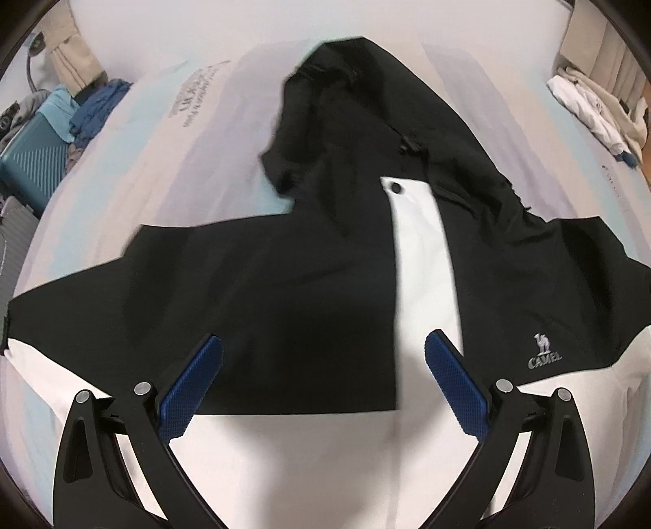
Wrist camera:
<question>What's the depth of point 451,85 in this frame? Tell me briefly.</question>
<answer>Looks like 32.9 centimetres.</answer>
<question>Measure the straight-line distance from point 363,396 to point 217,269. Tell me briefly.</question>
<answer>About 15.1 centimetres.</answer>
<question>Guess how far point 263,144 is from the lens. Tell me briefly.</question>
<answer>About 28.9 centimetres from the camera.</answer>
<question>Along the viewing direction, how far away is the black-and-white jacket at 309,261? Tell me briefly.</question>
<answer>18.9 centimetres, roughly.</answer>
<question>Estimate how far the black-and-white jacket at 309,261 lies from the bed at 163,134 in the physical scene. Tell me briefly.</question>
<answer>Looks like 40.0 centimetres.</answer>
<question>Need the camera-distance difference: point 315,178 minus point 447,419. Tell me briefly.</question>
<answer>Roughly 8.0 centimetres farther from the camera.</answer>
<question>Given 70 centimetres, is the bed at 163,134 nearer the camera than that?</question>
<answer>yep</answer>
